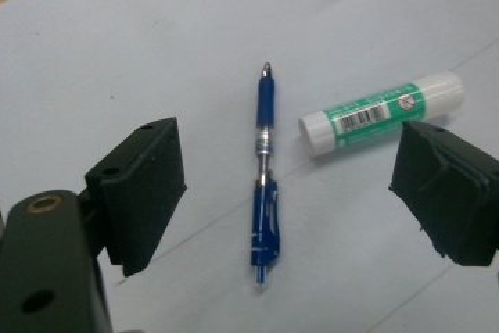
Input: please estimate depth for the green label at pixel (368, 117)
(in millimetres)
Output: 173 mm
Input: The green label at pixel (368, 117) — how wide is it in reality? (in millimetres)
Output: 22 mm
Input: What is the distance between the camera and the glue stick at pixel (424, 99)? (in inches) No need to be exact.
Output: 7 in
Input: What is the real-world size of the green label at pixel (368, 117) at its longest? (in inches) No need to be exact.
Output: 2 in
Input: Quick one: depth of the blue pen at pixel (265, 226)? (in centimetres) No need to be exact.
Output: 17 cm
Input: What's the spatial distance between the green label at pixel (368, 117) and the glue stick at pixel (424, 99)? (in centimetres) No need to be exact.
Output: 4 cm
